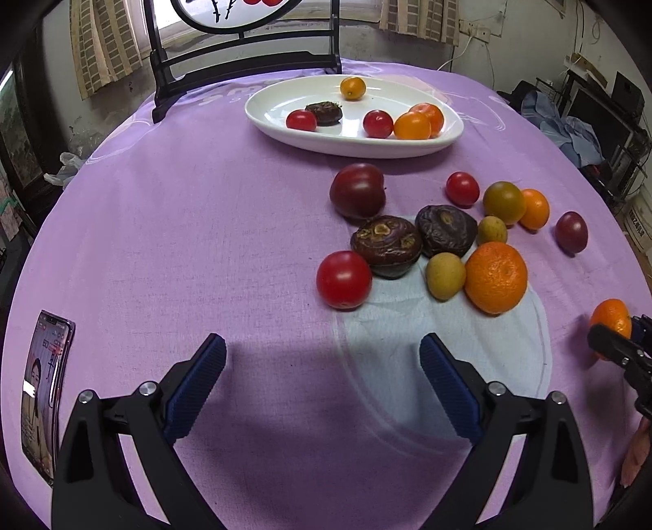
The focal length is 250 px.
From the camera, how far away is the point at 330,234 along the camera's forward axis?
169 millimetres

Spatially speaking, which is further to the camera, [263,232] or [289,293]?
[263,232]

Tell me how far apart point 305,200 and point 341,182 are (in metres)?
0.04

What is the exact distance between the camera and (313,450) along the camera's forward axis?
98 mm

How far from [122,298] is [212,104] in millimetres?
336

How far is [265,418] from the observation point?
107 mm

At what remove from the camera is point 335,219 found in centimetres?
17.7

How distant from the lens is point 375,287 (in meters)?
0.15

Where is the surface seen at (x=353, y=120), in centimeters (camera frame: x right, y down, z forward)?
(3.7, -17.6, 25.9)

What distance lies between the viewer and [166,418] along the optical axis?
0.06 metres

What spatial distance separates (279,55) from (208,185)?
358 millimetres

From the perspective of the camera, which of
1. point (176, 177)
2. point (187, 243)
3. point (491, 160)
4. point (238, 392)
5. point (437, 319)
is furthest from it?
point (491, 160)

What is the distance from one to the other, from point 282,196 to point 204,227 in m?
0.07

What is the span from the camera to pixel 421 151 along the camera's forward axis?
0.19 metres

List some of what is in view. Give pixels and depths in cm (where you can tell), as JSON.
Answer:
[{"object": "red tomato", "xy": [344, 279], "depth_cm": 12.5}, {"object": "phone", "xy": [45, 391]}]

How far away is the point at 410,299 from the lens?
142mm

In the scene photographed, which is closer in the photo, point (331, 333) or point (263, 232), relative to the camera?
point (331, 333)

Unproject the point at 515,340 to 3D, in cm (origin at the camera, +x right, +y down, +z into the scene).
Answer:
(12.7, 4.7, 12.3)
